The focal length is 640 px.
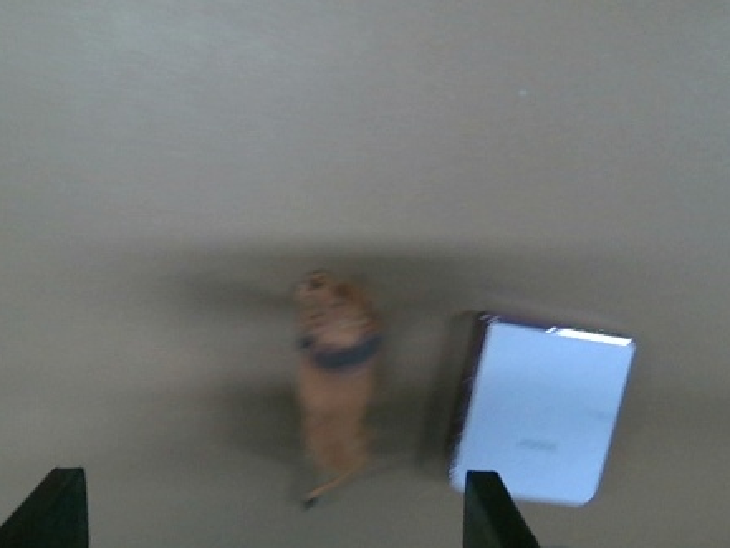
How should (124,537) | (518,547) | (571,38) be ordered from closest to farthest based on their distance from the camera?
(518,547), (571,38), (124,537)

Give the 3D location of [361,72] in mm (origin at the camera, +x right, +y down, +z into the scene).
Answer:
(-2, -90, 283)

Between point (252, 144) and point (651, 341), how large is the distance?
21.7 cm

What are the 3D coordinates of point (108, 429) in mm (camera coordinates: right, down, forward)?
(-124, 75, 304)

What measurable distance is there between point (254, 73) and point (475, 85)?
0.329 ft

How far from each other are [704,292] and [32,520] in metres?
0.310

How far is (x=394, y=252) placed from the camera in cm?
30.3

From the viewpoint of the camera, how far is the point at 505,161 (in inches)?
11.81

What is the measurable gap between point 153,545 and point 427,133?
0.796ft

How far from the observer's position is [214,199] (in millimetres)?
287

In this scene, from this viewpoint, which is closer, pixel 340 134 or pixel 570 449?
pixel 340 134

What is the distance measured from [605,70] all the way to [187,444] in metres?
0.264

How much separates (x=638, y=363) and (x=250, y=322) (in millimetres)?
192

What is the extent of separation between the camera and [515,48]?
290 millimetres

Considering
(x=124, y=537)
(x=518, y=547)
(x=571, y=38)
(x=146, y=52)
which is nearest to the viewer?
(x=518, y=547)

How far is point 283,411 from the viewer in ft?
1.027

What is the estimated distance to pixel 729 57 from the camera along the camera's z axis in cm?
30.3

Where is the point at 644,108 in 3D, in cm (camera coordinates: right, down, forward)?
(12.9, -7.7, 30.3)

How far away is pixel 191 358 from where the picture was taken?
30.2 centimetres

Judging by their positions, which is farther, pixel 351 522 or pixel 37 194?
pixel 351 522

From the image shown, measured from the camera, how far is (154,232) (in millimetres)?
287

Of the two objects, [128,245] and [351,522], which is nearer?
[128,245]

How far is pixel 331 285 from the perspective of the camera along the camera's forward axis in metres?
0.250
